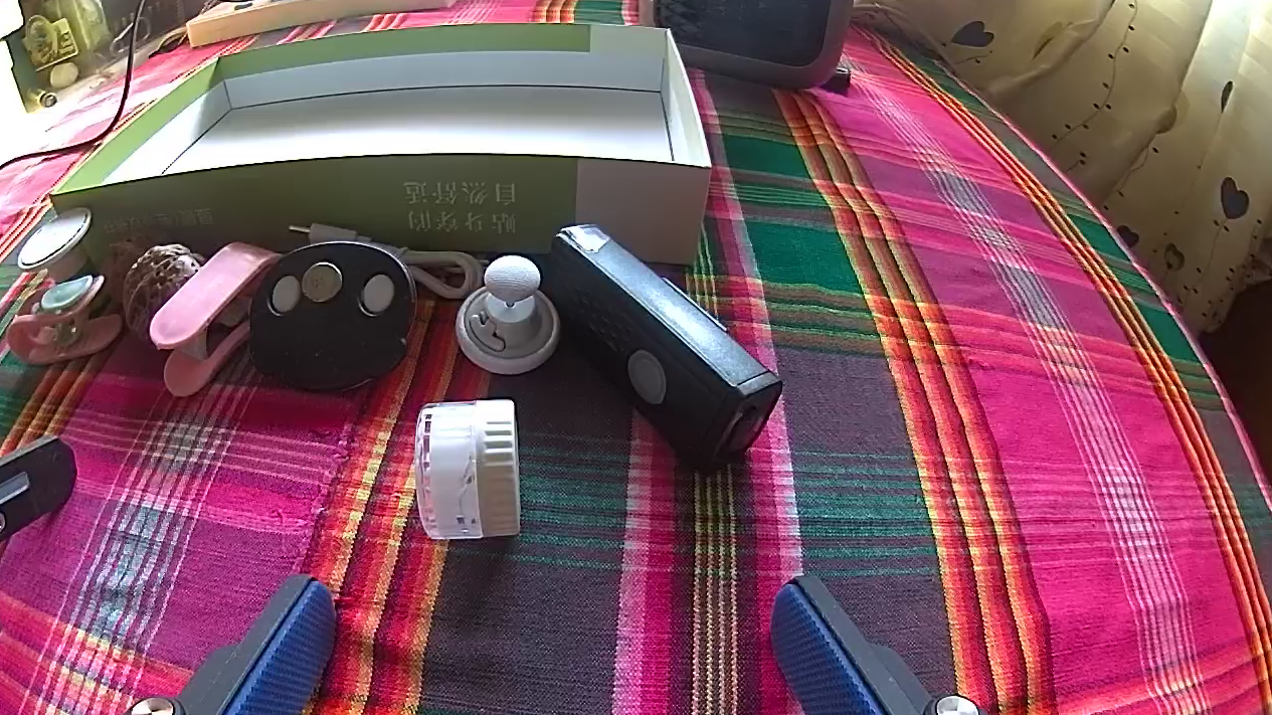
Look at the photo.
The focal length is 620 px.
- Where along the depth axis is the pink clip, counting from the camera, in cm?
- Estimated at 14.3 cm.
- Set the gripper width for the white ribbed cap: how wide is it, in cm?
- 2.0 cm, roughly.
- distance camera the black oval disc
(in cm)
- Looks like 15.1 cm.
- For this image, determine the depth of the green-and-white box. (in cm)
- The camera is 17.0 cm from the green-and-white box.
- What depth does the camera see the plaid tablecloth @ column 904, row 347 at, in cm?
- It's 16.6 cm away.
